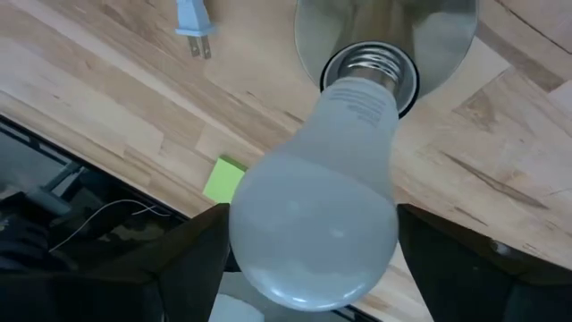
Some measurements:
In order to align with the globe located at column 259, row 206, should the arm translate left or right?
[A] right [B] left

B

